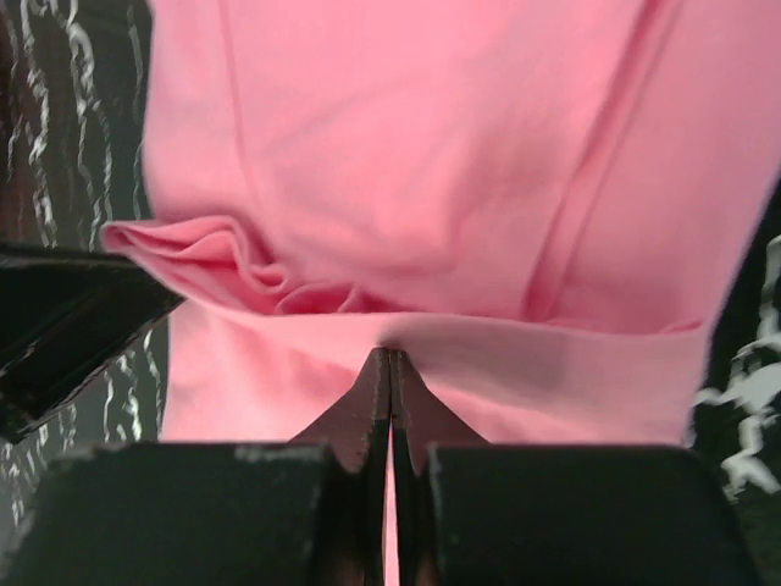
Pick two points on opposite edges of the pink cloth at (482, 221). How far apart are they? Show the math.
True span: about 22.8 cm
Endpoints: (149, 221), (754, 221)
Span in pixels = 754 - 149 = 605 px
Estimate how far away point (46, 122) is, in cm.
28.6
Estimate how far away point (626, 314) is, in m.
0.14
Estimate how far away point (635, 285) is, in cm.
13.8
